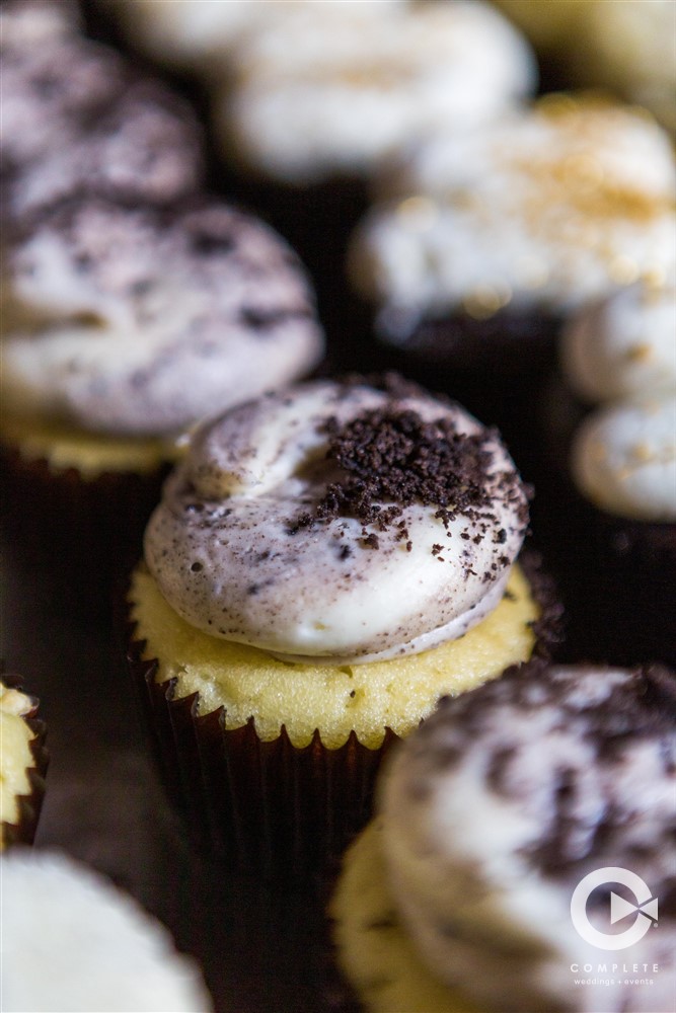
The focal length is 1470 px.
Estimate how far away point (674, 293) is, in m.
0.268
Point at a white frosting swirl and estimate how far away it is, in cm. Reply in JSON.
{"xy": [327, 561], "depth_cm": 21.9}
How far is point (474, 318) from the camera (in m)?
0.306
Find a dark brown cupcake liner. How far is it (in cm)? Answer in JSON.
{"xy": [277, 775], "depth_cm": 23.3}
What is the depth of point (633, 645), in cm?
27.6
